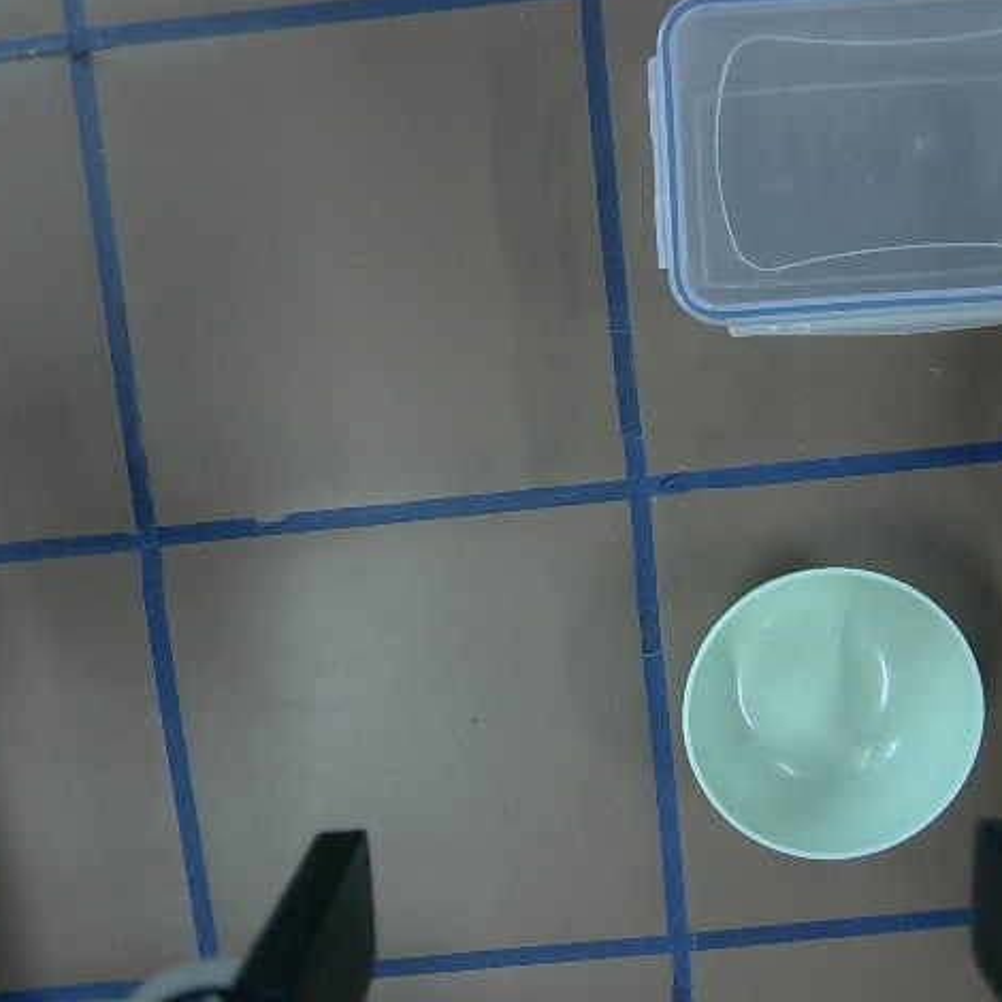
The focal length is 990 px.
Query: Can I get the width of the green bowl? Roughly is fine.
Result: 5 inches.
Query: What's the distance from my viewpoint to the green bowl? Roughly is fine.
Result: 20 inches.
